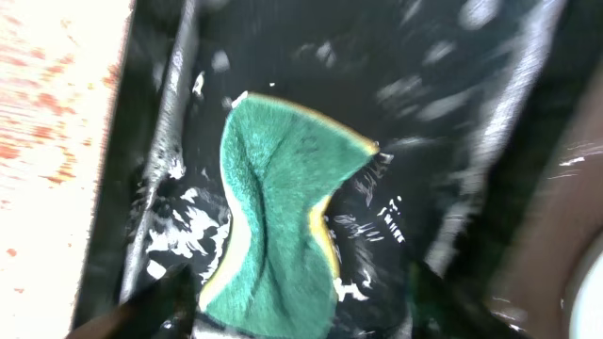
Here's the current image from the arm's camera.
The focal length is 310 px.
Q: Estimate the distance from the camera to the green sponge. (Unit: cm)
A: 13.9 centimetres
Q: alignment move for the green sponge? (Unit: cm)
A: left 0.4 centimetres / up 1.8 centimetres
